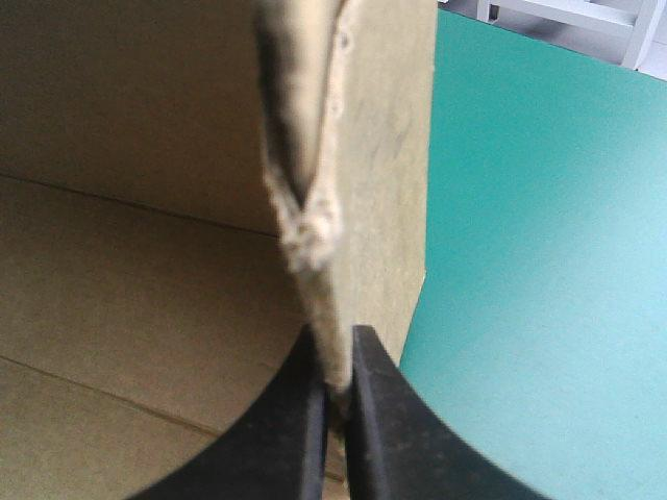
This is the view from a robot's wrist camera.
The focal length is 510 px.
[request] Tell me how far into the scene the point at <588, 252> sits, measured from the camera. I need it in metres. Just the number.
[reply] 0.298
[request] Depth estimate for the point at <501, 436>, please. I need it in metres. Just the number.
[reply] 0.233
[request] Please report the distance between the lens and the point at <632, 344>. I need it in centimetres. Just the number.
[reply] 25.6
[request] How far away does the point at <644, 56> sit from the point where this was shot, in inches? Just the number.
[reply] 72.6
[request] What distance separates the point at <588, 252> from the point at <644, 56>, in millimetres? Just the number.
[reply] 1924
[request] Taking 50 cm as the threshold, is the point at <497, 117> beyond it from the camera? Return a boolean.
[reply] false
